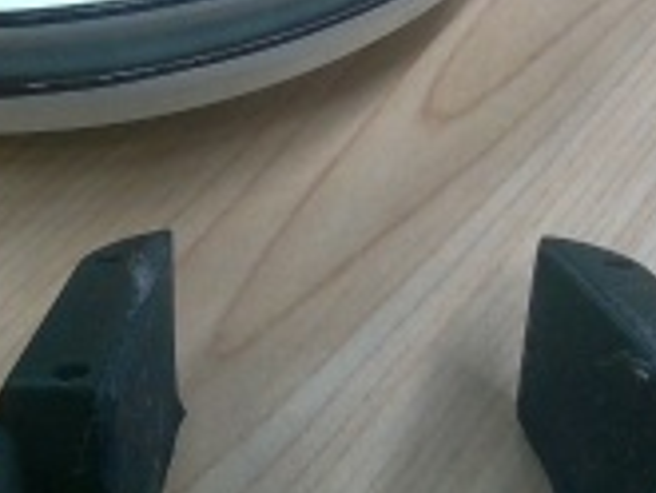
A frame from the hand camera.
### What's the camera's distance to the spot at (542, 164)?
Depth: 131 millimeters.

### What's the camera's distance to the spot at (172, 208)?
Depth: 122 millimeters.

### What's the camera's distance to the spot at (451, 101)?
Depth: 136 millimeters.

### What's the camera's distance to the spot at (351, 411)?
Depth: 108 millimeters.

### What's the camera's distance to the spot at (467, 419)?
Depth: 109 millimeters.

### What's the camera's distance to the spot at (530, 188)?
Depth: 128 millimeters.

